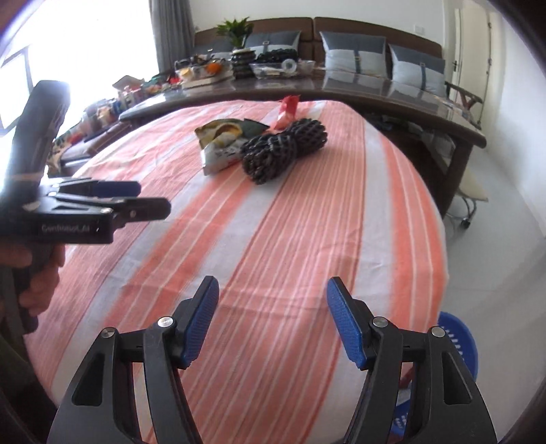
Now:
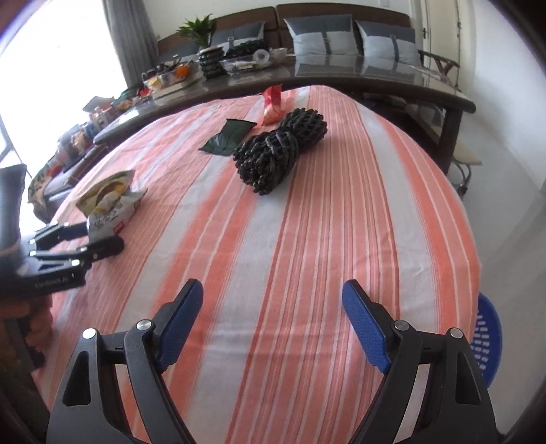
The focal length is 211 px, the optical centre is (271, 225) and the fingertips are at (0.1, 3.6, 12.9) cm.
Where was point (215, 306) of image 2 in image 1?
[198, 264]
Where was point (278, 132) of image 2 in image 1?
[282, 135]
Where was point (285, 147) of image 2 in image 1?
[283, 147]
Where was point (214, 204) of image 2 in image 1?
[217, 186]
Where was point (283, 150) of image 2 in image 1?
[281, 149]
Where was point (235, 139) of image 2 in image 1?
[248, 136]
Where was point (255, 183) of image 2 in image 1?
[253, 173]
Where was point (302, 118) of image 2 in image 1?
[305, 126]
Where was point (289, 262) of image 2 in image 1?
[267, 238]
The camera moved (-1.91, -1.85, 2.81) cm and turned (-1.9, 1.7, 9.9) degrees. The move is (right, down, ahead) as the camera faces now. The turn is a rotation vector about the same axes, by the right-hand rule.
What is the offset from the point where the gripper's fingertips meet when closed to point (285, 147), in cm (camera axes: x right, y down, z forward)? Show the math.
In image 1: (283, 147)
Lens distortion: small
Without the rotation = (283, 147) rotated by (1.9, -1.7, -9.9) degrees = (263, 139)
Disparity in x = 263 − 285 = -22 px
Pixels from centre = 263 − 271 = -8 px
Depth = (focal length × move right − pixels from centre × move ahead) / disparity = (211 × (-1.91) − (-8) × 2.81) / (-22) = (-403.01 − (-22.48)) / (-22) = -380.53 / (-22) = 17.3 cm
Right of the camera ≈ 1.2 cm
Down from the camera ≈ -6.7 cm
Offset = (right, down, depth) − fingertips = (1.2, -6.7, 17.3) − (0.1, 3.6, 12.9) = (1.1, -10.3, 4.4) cm
Between the fingers? no
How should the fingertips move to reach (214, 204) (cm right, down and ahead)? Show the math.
In image 1: (217, 186)
Lens distortion: small
Without the rotation = (217, 186) rotated by (1.9, -1.7, -9.9) degrees = (203, 189)
Disparity in y = 189 − 204 = -15 px
Pixels from centre = 189 − 225 = -36 px
Depth = (focal length × move down − pixels from centre × move ahead) / disparity = (211 × (-1.85) − (-36) × 2.81) / (-15) = (-390.35 − (-101.16)) / (-15) = -289.19 / (-15) = 19.3 cm
Right of the camera = (x − centre x) × depth / focal length = (214 − 271) × 19.3 / 211 = -5.2 cm
Down from the camera = (y − centre y) × depth / focal length = (204 − 225) × 19.3 / 211 = -1.9 cm
Offset = (right, down, depth) − fingertips = (-5.2, -1.9, 19.3) − (0.1, 3.6, 12.9) = (-5.3, -5.5, 6.4) cm
Between the fingers? no
